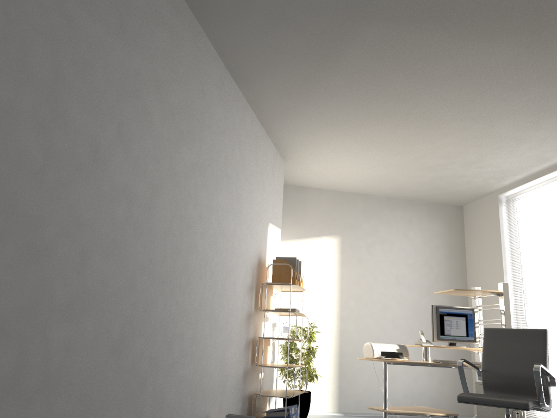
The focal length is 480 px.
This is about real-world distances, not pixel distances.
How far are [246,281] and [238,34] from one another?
2127 mm

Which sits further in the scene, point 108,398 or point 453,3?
point 453,3

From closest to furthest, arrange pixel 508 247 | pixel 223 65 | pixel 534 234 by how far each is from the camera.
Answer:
pixel 223 65 → pixel 534 234 → pixel 508 247

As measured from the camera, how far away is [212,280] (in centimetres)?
362

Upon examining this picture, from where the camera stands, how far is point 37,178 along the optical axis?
188 centimetres

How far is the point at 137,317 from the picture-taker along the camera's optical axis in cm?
257

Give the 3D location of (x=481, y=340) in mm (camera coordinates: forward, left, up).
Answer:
(5309, -2230, -1452)

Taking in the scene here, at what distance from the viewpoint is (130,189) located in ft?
8.28

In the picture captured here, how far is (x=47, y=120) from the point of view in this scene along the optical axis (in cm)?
193

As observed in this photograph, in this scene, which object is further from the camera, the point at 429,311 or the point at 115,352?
the point at 429,311

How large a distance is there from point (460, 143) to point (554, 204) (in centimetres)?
154

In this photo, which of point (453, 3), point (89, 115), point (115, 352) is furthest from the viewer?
point (453, 3)

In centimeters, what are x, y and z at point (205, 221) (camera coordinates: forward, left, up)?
(349, 53, -9)

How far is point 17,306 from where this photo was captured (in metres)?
1.76

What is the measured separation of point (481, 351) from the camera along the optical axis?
528 cm

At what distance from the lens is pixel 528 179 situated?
6033 mm

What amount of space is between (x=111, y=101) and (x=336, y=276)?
4757 mm

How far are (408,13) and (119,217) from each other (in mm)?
2290

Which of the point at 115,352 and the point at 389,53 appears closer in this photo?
the point at 115,352

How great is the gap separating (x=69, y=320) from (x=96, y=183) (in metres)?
0.62

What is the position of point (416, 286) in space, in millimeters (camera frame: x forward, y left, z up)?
(6833, -1953, -1098)

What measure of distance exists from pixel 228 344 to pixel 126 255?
1.72 metres

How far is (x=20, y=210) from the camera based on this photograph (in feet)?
5.87
